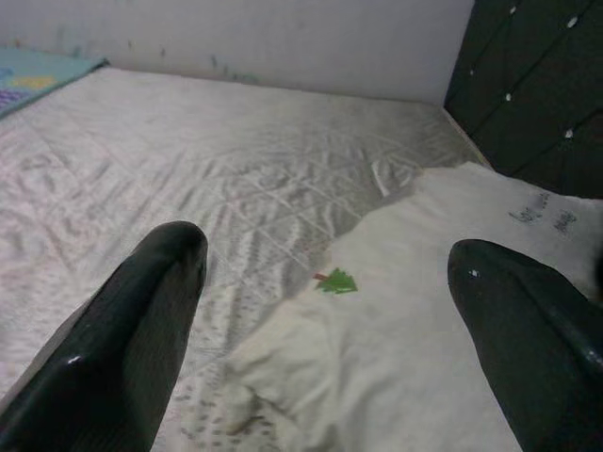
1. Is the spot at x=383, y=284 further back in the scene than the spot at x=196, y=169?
no
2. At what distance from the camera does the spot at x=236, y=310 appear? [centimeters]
51
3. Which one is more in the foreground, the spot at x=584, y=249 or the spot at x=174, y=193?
spot at x=584, y=249
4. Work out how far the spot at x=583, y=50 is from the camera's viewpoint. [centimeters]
69
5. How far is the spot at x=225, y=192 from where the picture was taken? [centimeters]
74
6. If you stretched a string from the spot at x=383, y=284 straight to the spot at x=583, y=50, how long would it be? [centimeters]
65
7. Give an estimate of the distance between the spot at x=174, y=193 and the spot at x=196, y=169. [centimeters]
10
